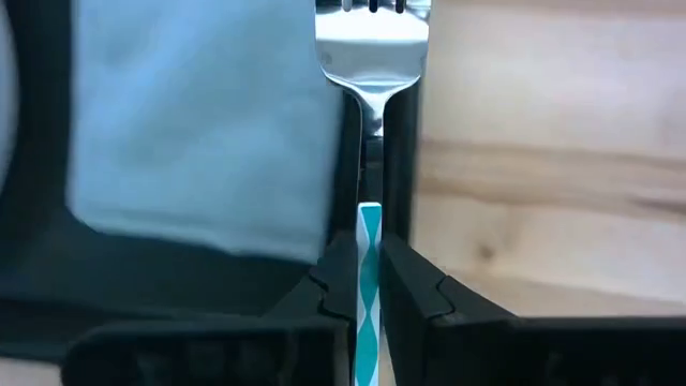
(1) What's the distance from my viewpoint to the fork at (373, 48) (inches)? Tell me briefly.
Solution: Estimated at 4.0 inches.
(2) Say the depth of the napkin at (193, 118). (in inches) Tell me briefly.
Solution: Looks like 5.9 inches.
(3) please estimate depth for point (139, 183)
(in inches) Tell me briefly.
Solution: Looks like 6.1 inches.
